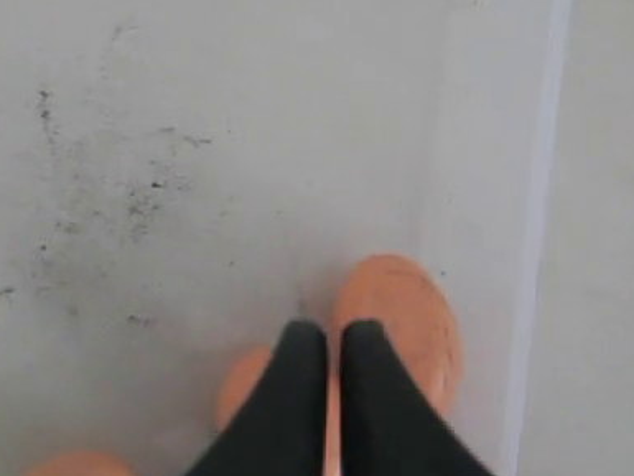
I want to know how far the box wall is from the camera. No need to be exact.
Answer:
13 inches
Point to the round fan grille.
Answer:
not visible
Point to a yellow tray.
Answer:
not in the image
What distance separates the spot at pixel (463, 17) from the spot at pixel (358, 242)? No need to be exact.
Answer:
4 inches
